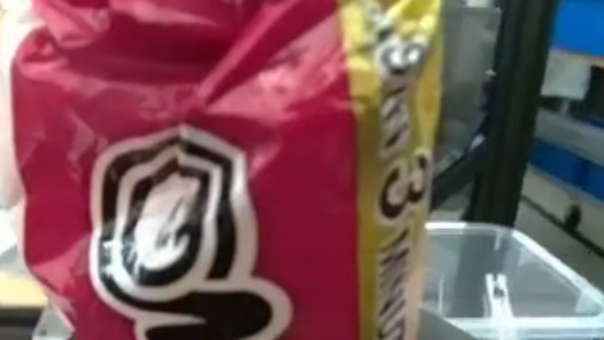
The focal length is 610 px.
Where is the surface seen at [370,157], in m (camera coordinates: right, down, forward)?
(0.006, -0.001, 0.056)

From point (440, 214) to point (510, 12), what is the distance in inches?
7.71

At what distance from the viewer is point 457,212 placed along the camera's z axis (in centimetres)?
63.6

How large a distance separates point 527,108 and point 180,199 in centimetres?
58.1

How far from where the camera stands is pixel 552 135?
3.00m

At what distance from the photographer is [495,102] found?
0.59 metres

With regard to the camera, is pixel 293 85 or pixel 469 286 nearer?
pixel 293 85

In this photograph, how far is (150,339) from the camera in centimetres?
5.7

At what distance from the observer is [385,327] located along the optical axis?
2.51 inches

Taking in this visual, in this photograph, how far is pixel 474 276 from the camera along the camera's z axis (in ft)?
2.03

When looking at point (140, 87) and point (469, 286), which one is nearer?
point (140, 87)

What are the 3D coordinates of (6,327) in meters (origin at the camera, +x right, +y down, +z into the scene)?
(-0.311, 0.166, 0.598)

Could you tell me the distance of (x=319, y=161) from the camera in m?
0.05

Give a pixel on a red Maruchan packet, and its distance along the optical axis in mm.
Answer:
[218,218], 54 mm

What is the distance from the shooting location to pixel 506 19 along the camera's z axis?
0.57 metres

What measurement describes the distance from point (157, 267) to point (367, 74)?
0.03 m

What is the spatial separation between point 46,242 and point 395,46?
0.04m

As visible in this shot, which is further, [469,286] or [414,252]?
[469,286]
